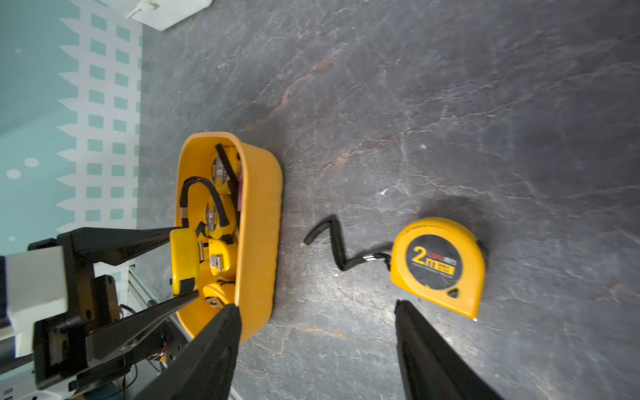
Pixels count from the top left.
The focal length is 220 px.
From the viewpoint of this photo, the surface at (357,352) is 22 cm away.
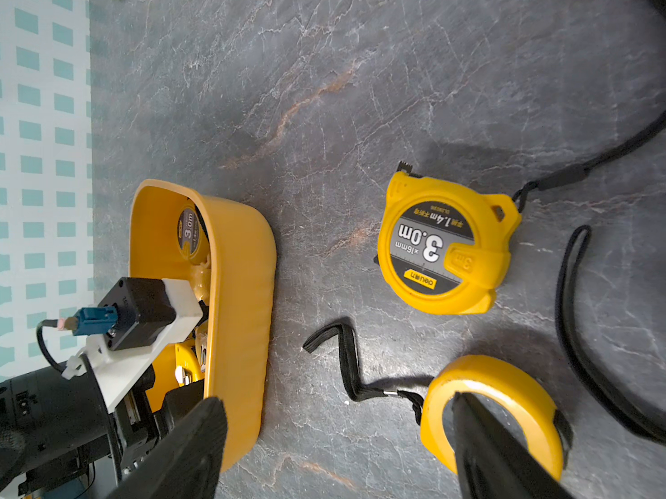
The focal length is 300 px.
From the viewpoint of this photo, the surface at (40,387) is 21 cm away.
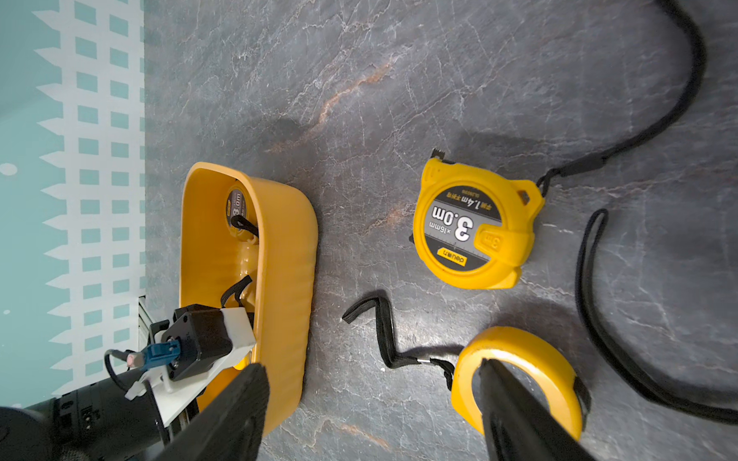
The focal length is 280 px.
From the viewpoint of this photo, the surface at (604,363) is 14 cm away.
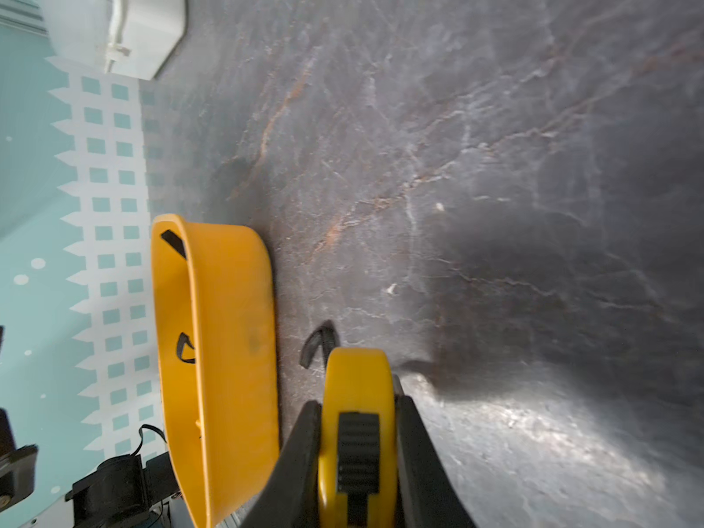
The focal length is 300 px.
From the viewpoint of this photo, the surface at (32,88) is 58 cm away.
